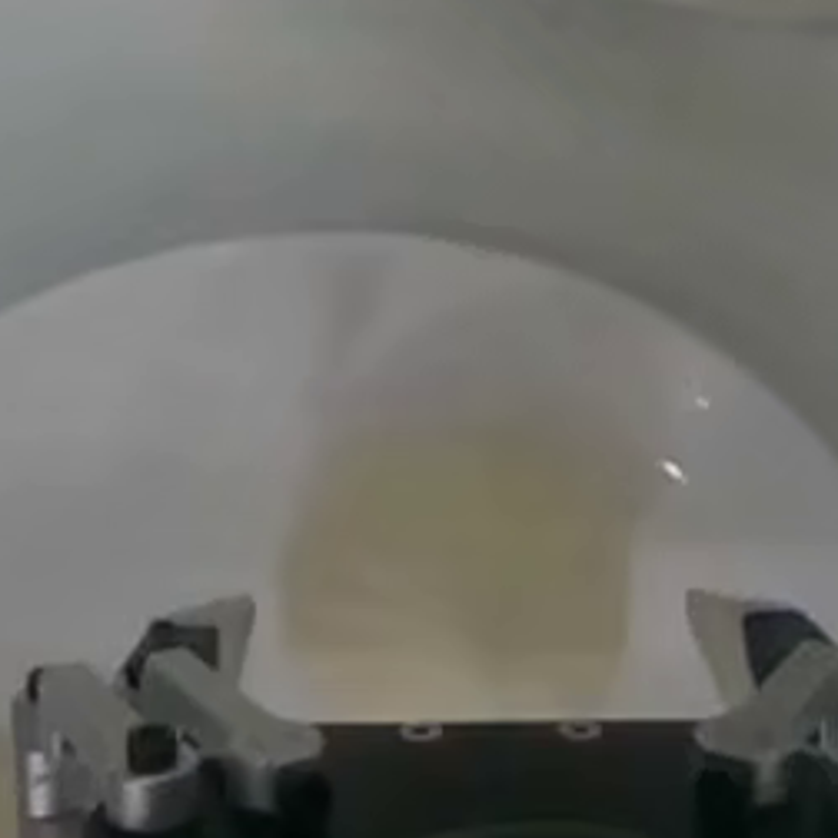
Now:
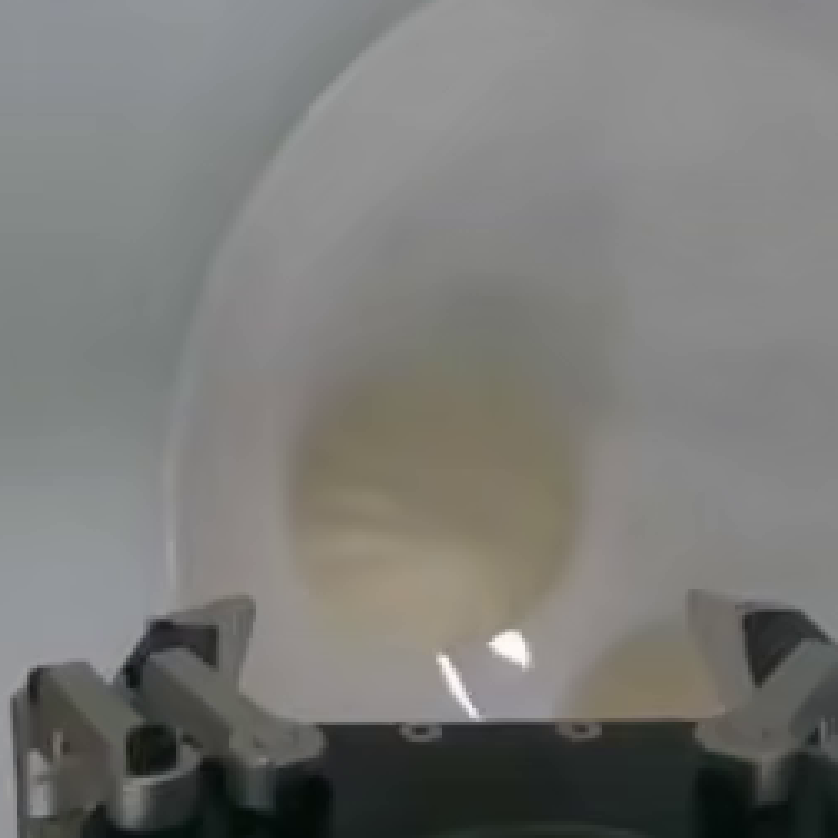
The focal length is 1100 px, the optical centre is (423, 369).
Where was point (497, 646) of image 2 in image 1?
out of view
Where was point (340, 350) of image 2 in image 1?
out of view
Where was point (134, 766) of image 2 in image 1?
on the gripper
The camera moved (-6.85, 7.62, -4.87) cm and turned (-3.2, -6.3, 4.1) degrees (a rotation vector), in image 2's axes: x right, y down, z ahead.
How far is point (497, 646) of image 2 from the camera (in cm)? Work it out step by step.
Same point in image 1: out of view, so can't triangulate
Depth: about 31.0 cm
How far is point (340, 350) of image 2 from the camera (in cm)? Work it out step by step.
Same point in image 1: out of view, so can't triangulate
Depth: about 29.7 cm
